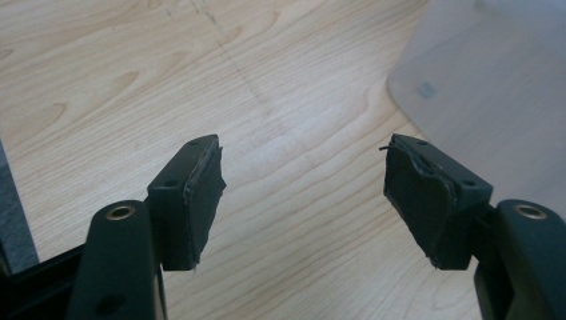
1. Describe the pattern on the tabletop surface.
The tabletop has a light wood-grain pattern with curving lines.
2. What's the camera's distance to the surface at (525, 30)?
Looks like 11.3 centimetres.
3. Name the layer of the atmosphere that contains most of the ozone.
The stratosphere
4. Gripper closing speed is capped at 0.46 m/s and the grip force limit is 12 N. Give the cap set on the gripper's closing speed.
The gripper's closing speed is capped at 0.46 m/s.
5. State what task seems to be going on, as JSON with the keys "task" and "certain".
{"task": "unclear; an open gripper is positioned above a table near a translucent plastic object", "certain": false}
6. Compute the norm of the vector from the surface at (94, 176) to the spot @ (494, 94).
My estimate is 22.3 centimetres.
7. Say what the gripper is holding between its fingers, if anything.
The gripper is holding nothing; its fingers are open and the space between them is empty.
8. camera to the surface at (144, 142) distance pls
About 18.3 centimetres from the camera.
